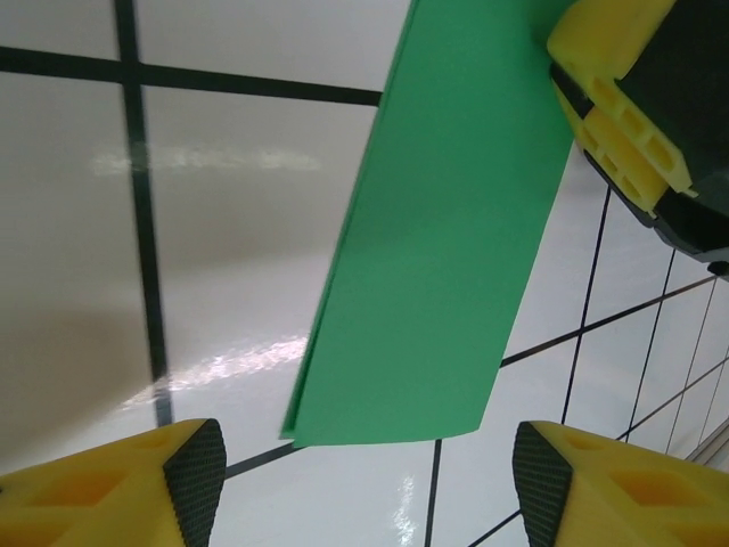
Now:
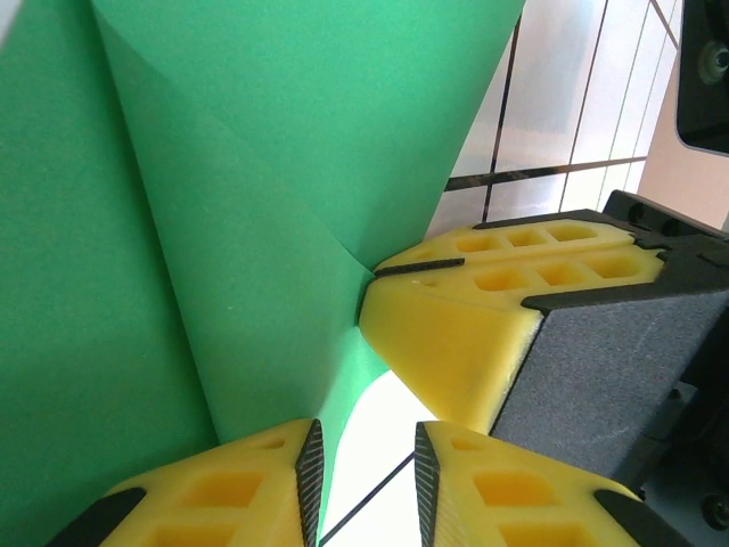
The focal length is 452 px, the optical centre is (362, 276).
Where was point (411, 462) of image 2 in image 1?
[549, 350]
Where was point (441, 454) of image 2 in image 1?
on the gripper
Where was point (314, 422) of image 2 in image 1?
on the gripper
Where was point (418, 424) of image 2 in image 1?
on the gripper
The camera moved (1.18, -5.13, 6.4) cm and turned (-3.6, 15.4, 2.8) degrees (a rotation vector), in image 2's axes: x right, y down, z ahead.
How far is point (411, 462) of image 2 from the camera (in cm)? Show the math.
In image 1: (549, 350)
Lens distortion: small
With the camera's turn undone = (549, 350) rotated by (3.6, -15.4, -2.8) degrees = (420, 311)
Parallax in y = 311 - 462 = -151 px
Pixels from centre = 311 - 276 = 35 px
Depth = (focal length × move down - pixels from centre × move ahead) / parallax = (452 × (-5.13) - 35 × 6.4) / (-151) = (-2318.76 - 224) / (-151) = -2542.76 / (-151) = 16.8 cm
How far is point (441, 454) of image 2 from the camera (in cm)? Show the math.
In image 1: it moves with the camera, so can't triangulate
Depth ≈ 7.4 cm
